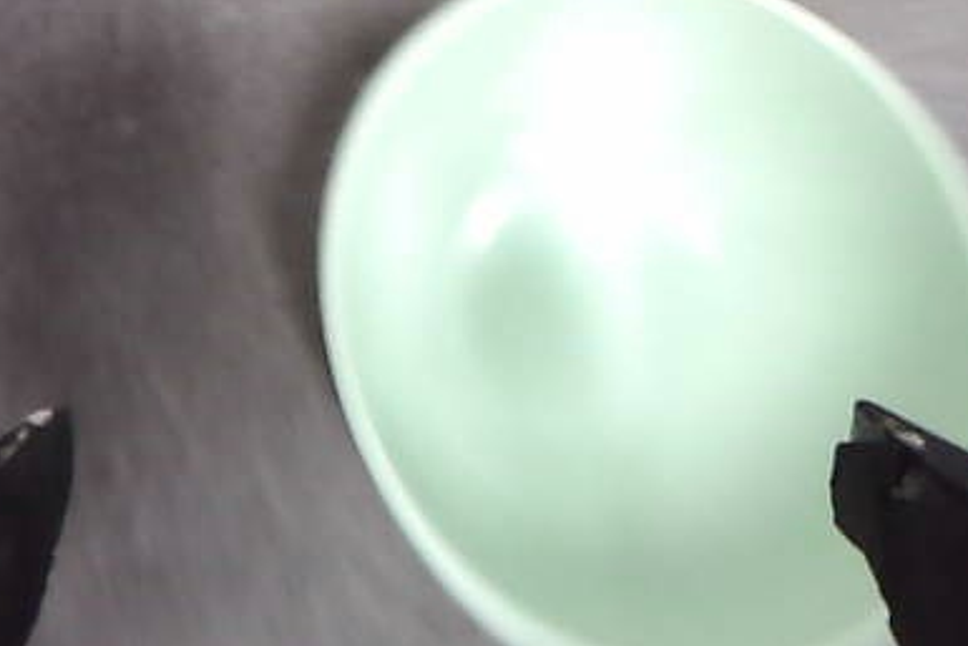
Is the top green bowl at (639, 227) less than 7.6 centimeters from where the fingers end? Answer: No
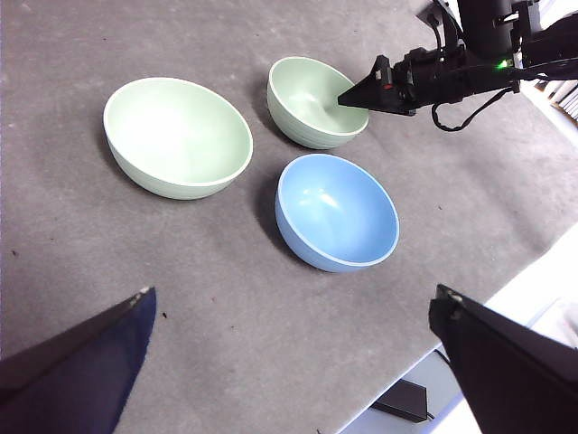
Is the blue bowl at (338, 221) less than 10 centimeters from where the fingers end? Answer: No
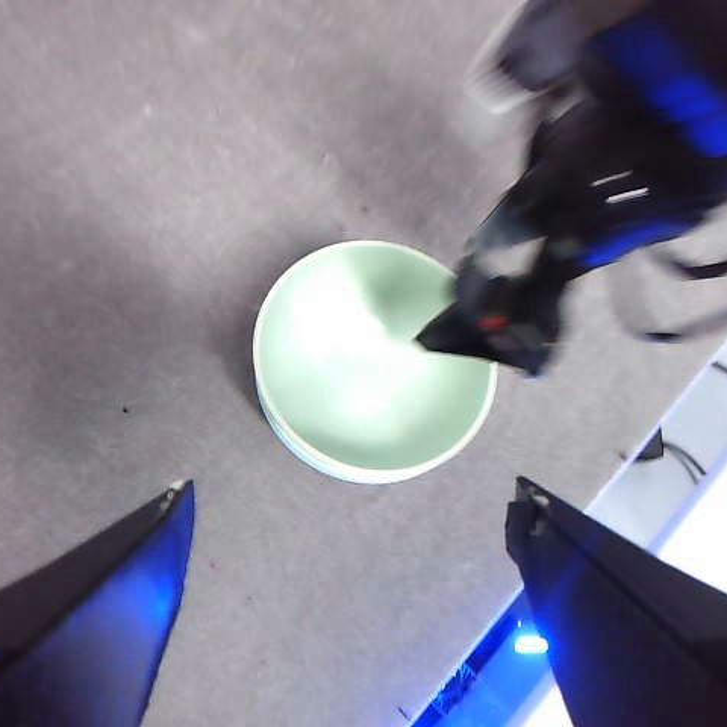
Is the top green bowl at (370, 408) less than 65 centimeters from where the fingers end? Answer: Yes
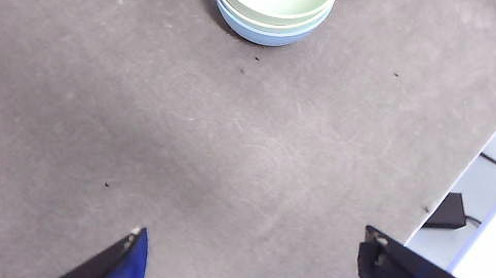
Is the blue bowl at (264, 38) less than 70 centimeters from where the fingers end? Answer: Yes
